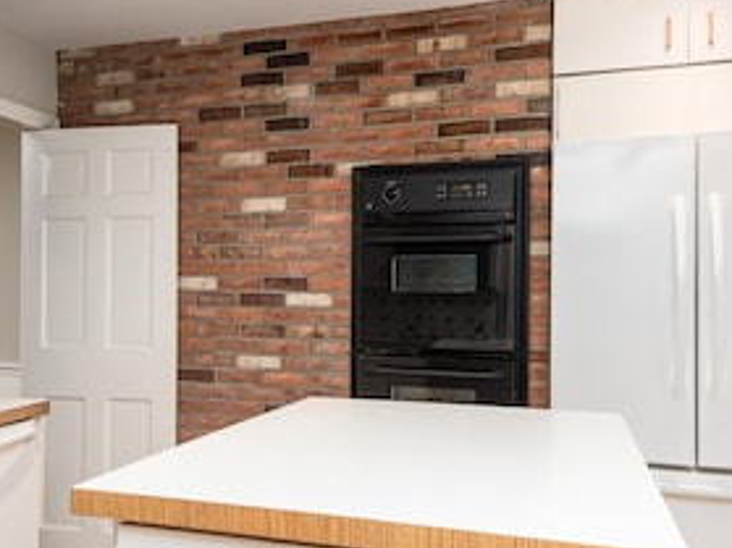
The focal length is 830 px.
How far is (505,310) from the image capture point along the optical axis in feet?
10.9

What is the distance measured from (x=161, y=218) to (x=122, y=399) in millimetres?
848

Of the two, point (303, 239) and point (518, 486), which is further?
point (303, 239)

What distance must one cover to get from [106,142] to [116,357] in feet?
3.25

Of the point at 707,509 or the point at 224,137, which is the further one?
the point at 224,137

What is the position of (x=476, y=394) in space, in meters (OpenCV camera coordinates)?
(0.43, 0.48, 3.34)

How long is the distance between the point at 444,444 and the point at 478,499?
1.53 ft

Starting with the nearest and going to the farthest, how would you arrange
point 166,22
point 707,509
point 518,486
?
1. point 518,486
2. point 707,509
3. point 166,22

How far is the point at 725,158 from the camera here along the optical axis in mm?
2917

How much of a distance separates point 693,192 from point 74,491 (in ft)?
7.84

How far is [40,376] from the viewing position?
12.3 feet

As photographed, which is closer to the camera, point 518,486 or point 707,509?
point 518,486

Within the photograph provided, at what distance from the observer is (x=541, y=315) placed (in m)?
3.29

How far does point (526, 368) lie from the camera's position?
3.29 m

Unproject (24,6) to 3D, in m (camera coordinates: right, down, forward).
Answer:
(-1.40, -1.09, 3.28)

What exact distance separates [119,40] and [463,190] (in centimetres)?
175

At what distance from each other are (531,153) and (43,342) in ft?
7.70

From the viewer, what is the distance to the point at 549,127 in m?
3.36

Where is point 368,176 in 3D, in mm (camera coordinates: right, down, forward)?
(-1, -409, 3524)

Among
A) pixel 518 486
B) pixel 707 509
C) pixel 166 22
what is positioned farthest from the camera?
pixel 166 22

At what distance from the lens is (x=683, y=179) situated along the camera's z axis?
296cm

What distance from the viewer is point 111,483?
4.27ft

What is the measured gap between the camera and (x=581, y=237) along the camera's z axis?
3.06 meters
